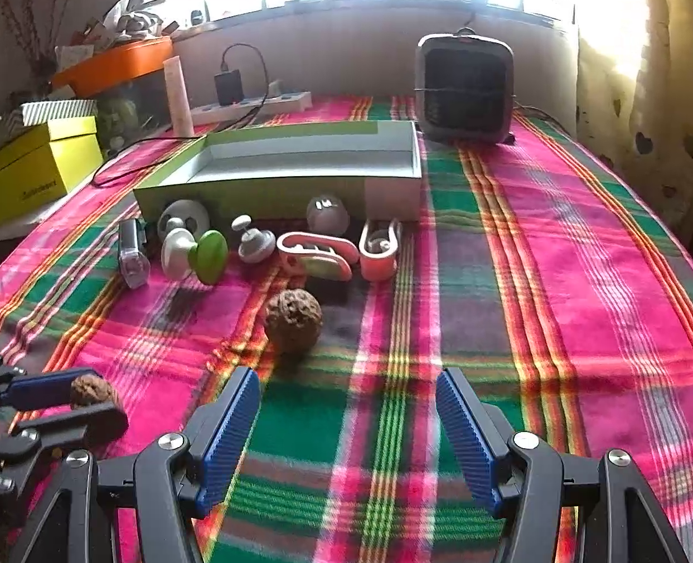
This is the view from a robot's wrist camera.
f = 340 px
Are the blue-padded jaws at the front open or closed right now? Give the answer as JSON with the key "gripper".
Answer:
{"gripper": "open"}
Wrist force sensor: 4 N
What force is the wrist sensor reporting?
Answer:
It reads 4 N.
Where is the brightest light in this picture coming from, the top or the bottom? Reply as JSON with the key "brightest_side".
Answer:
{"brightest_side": "top"}
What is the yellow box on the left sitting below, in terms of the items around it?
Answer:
The yellow box is under a striped item.
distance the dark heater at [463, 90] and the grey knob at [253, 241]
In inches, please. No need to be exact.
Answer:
~12 inches
